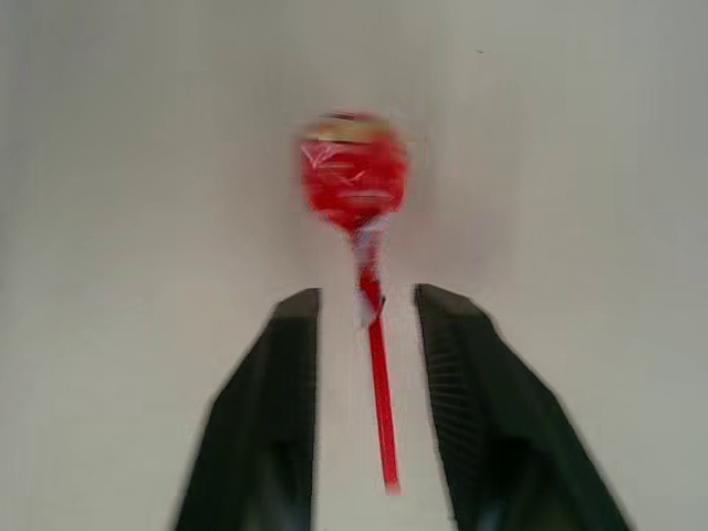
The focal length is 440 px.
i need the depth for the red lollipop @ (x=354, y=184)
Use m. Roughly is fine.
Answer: 0.10 meters
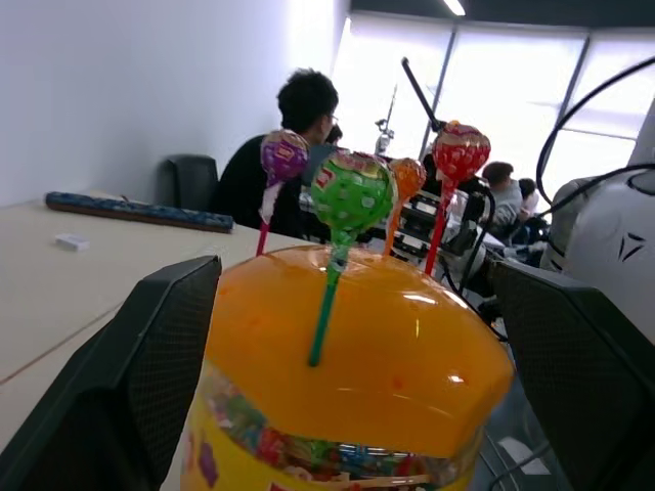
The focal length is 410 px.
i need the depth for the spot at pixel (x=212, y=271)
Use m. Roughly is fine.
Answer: 0.10 meters
